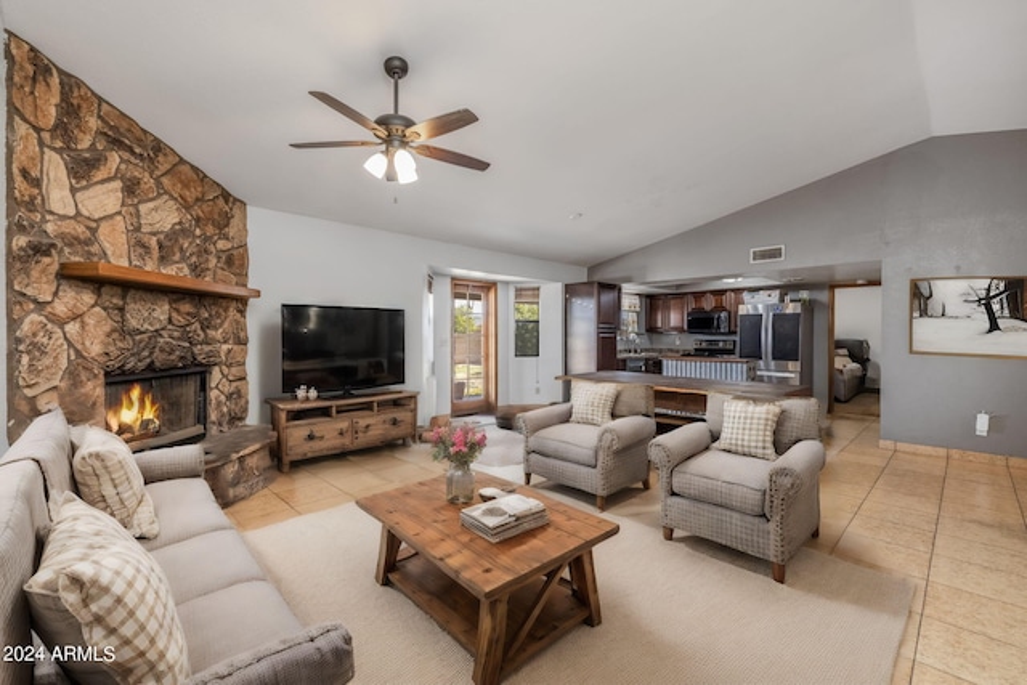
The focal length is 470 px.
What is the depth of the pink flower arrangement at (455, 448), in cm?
229.1
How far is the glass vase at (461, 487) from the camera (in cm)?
233.6
